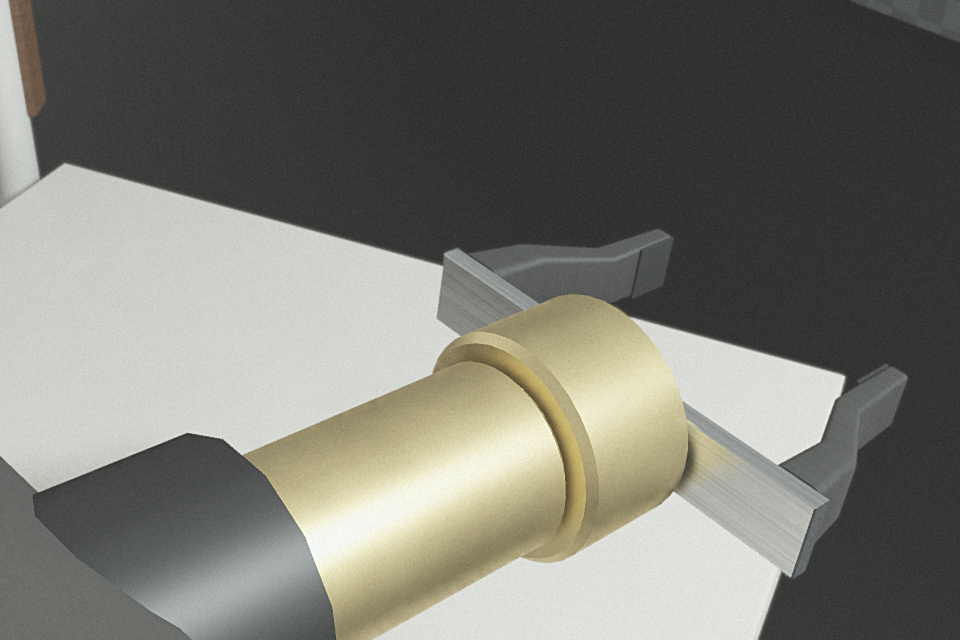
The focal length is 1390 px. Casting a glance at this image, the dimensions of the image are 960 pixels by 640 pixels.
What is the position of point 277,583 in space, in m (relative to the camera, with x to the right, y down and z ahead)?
(-0.039, 0.051, 0.270)

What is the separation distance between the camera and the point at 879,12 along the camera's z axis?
2.92m

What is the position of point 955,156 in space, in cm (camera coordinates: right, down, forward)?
(82.6, -28.4, 241.3)

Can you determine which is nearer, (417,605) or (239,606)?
(239,606)

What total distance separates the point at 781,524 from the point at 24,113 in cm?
70.8

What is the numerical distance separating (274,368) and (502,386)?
428mm

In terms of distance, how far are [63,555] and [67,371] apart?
0.51m

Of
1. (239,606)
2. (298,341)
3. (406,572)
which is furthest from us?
(298,341)

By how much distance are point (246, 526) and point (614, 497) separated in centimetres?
10.1

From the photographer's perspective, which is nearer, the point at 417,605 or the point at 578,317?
the point at 417,605

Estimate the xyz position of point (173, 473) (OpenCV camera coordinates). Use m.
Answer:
(-0.061, 0.031, 0.278)

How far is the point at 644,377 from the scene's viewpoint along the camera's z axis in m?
0.34

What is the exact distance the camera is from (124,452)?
68.4 cm

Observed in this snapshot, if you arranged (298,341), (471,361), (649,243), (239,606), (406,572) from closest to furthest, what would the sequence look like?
1. (239,606)
2. (406,572)
3. (471,361)
4. (649,243)
5. (298,341)

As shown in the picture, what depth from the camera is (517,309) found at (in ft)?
1.27

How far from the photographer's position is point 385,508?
0.30 metres

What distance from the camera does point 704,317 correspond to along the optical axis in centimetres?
198.6

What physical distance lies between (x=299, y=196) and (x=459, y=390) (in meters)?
1.92

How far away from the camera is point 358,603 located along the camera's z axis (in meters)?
0.29

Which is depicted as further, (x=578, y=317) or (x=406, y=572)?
(x=578, y=317)

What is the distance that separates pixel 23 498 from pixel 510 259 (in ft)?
0.58

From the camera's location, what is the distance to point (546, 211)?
2206mm

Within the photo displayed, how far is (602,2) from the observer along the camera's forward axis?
2.90m
